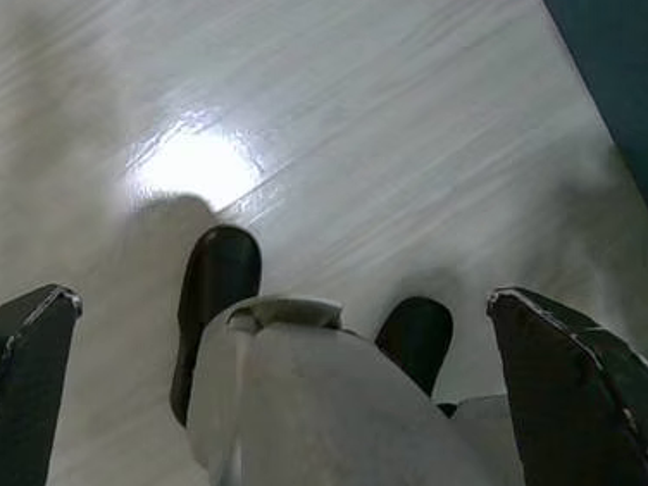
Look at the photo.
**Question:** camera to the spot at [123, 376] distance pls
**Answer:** Close to 62.9cm.

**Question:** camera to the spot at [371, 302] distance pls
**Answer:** Close to 66.6cm.

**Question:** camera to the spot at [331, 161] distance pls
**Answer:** Close to 64.1cm.

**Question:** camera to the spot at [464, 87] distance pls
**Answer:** Close to 65.2cm.

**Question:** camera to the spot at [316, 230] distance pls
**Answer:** Close to 64.7cm.

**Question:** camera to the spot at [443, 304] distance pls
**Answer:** Close to 68.7cm.

